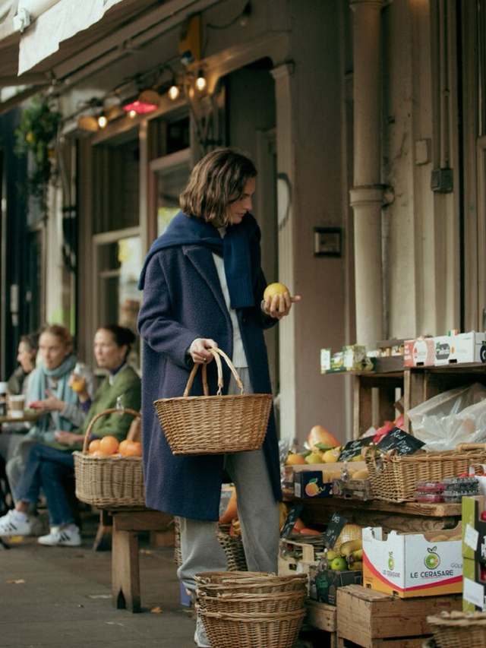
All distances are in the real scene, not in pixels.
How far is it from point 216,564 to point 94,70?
8.56 metres

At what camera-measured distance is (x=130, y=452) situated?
386 inches

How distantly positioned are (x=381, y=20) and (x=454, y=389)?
2899 mm

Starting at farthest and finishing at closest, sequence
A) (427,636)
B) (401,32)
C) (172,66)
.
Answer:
(172,66) → (401,32) → (427,636)

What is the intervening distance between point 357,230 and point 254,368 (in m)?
3.75

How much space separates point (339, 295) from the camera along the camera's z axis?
12.6 metres

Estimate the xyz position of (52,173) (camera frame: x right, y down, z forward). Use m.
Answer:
(-2.05, -1.62, 19.27)

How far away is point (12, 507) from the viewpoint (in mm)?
14769

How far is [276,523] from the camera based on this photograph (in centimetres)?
734

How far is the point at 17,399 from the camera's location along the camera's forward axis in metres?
13.6

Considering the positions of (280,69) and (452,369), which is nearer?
(452,369)

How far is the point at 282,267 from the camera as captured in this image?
12542mm

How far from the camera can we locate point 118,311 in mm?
18522

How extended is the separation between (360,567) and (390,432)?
803 millimetres

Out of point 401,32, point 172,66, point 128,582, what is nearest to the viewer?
point 128,582

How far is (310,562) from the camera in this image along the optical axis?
25.2ft

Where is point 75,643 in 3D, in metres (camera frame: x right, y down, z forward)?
(-0.74, 1.41, 7.91)

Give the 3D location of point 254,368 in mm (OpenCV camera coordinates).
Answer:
(48, 183, 7330)

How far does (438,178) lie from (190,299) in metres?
3.33

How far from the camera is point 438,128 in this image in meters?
10.4

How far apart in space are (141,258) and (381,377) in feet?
24.0

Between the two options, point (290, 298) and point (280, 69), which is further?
point (280, 69)

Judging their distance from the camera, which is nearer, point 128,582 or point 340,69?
point 128,582
